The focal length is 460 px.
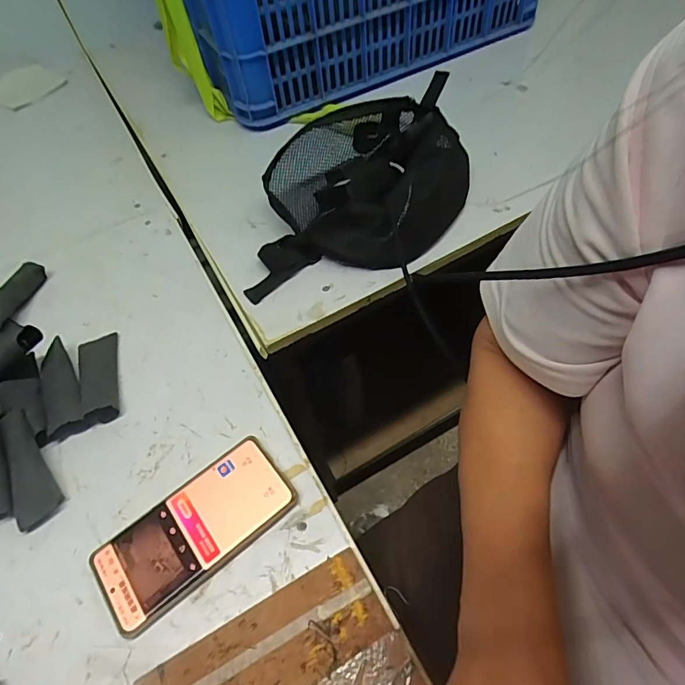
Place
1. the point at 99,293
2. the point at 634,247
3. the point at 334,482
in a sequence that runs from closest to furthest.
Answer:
the point at 634,247, the point at 99,293, the point at 334,482

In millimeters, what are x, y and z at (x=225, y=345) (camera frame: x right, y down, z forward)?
(-126, 3, 493)

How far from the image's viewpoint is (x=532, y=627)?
21.7 centimetres

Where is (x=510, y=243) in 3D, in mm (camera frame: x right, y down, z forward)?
(114, -67, 310)

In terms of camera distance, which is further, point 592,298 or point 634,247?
point 592,298

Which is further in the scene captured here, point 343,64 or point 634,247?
point 343,64

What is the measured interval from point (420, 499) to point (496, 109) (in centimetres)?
59.8

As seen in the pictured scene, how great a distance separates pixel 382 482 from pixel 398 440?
0.156m

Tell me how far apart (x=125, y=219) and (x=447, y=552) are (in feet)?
1.864

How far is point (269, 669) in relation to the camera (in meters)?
0.317

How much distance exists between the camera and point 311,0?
24.05 inches

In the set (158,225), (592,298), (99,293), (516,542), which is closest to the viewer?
(592,298)

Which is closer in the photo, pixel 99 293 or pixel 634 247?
pixel 634 247

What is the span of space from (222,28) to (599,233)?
602mm

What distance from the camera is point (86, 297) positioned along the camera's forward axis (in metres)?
0.551

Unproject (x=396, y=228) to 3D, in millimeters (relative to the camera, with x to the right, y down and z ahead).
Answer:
(59, -125, 501)

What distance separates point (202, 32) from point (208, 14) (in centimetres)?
6.7

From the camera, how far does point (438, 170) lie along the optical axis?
526 mm

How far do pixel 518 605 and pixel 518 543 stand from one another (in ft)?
0.103

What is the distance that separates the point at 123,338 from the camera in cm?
51.0

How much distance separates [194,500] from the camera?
0.388 m

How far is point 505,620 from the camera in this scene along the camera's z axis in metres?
0.222

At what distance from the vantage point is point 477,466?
0.283 m
